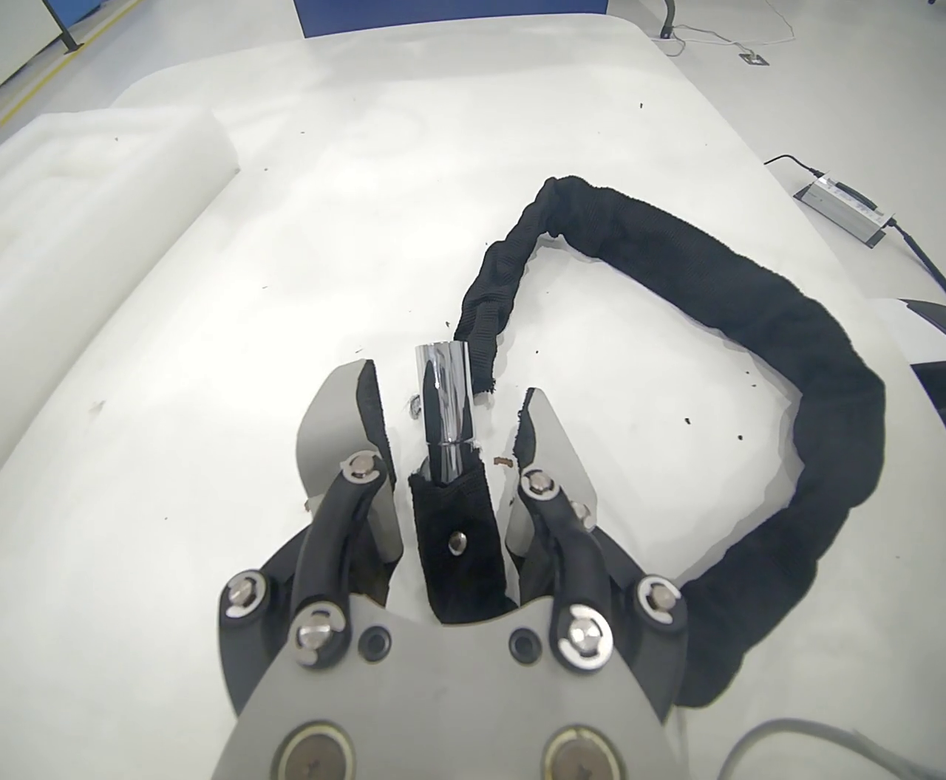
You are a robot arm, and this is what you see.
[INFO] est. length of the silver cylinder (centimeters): 4.7
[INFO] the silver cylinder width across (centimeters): 1.7
